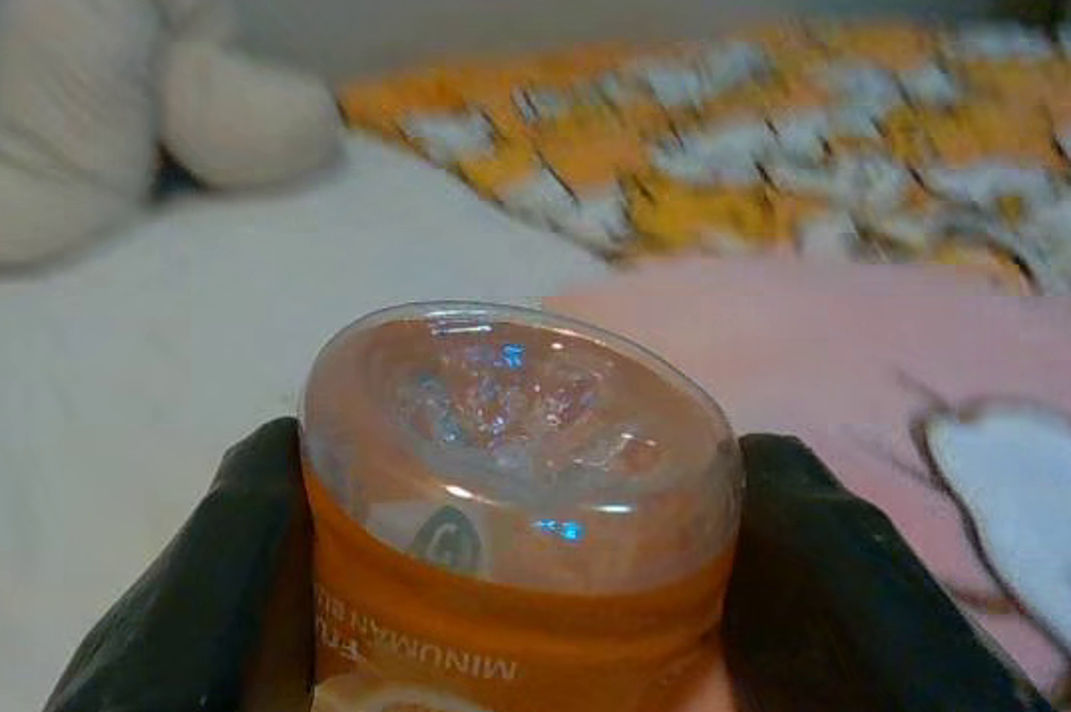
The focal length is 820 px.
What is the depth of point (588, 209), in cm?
72.2
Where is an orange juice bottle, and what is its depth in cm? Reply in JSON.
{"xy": [504, 573], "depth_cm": 6.9}
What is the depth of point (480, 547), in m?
0.070
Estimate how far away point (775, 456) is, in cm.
8.3
